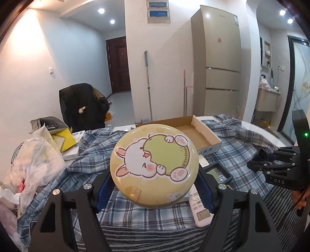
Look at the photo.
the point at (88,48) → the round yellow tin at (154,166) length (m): 3.49
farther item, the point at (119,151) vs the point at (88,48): point at (88,48)
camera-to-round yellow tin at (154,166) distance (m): 0.08
